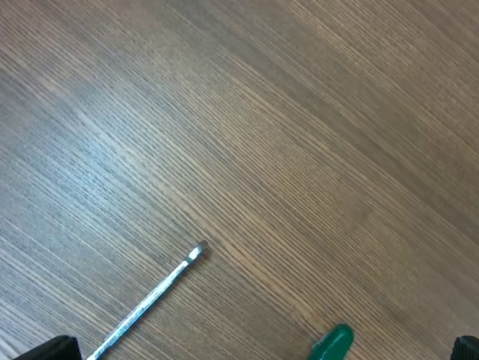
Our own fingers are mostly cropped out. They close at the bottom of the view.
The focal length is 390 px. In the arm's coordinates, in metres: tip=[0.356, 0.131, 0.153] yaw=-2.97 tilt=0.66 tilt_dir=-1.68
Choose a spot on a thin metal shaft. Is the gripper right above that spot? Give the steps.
Thin metal shaft: pixel (194, 253)
Where the gripper would land: (212, 311)
Offset right in the image ≈ -0.014 m
Offset up in the image ≈ 0.037 m
Image right, in the arm's axes = (cos(yaw), sin(yaw)) = (cos(-2.97), sin(-2.97)) = (-0.985, -0.171)
Image up, in the arm's axes = (-sin(yaw), cos(yaw)) = (0.171, -0.985)
Move = offset right × image right + offset up × image up = -0.014 × (-0.985, -0.171) + 0.037 × (0.171, -0.985) = (0.020, -0.034) m
Goal = tip + move = (0.356, 0.131) + (0.020, -0.034) = (0.376, 0.097) m
Length of the move = √(0.020² + (-0.034)²) = 0.039 m
Lined up (within 0.02 m)? 0.039 ≥ 0.02, so no
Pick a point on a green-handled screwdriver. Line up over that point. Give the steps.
Green-handled screwdriver: pixel (331, 348)
Where the gripper would land: (212, 311)
Offset right in the image ≈ 0.077 m
Offset up in the image ≈ -0.024 m
Image right, in the arm's axes = (cos(yaw), sin(yaw)) = (cos(-2.97), sin(-2.97)) = (-0.985, -0.171)
Image up, in the arm's axes = (-sin(yaw), cos(yaw)) = (0.171, -0.985)
Move = offset right × image right + offset up × image up = 0.077 × (-0.985, -0.171) + (-0.024) × (0.171, -0.985) = (-0.080, 0.010) m
Goal = tip + move = (0.356, 0.131) + (-0.080, 0.010) = (0.276, 0.141) m
Length of the move = √((-0.080)² + 0.010²) = 0.081 m
Lined up before moving (within 0.02 m)? 0.081 ≥ 0.02, so no
